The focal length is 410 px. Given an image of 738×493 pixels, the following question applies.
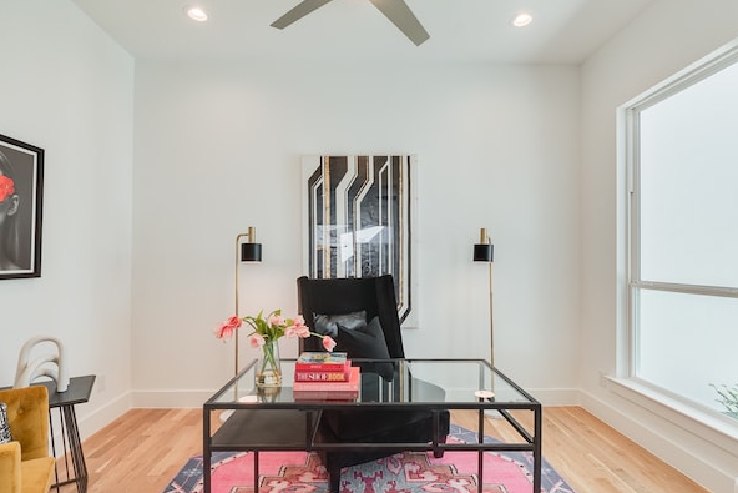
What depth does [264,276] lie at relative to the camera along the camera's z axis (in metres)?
3.44

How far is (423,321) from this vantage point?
136 inches

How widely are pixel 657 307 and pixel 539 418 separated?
1.86 meters

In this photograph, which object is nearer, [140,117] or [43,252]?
[43,252]

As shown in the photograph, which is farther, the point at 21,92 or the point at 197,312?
the point at 197,312

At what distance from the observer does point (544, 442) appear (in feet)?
8.95

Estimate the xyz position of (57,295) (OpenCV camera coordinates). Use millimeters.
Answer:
(-1956, 307, 2539)

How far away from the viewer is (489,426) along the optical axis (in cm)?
297

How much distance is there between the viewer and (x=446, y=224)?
349 cm

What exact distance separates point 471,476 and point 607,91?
9.62 feet

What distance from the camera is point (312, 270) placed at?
3.39 m

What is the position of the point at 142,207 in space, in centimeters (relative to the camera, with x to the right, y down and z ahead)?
(-190, -32, 341)

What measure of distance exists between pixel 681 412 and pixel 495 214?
1837mm

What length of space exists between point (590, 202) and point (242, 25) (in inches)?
119

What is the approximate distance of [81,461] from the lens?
78.1 inches

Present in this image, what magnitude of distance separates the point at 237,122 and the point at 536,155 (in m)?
2.57

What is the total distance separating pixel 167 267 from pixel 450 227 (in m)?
2.41

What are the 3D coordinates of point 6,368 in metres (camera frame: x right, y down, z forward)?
(-1.93, 0.65, 2.15)

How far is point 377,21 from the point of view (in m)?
2.89

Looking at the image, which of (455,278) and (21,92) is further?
(455,278)

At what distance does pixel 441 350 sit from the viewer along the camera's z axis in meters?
3.46
